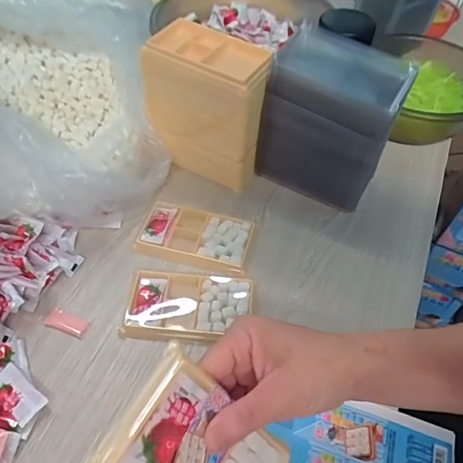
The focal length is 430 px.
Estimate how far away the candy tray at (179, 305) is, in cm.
44.7
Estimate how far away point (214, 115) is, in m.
0.50
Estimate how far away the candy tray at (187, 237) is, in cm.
50.6
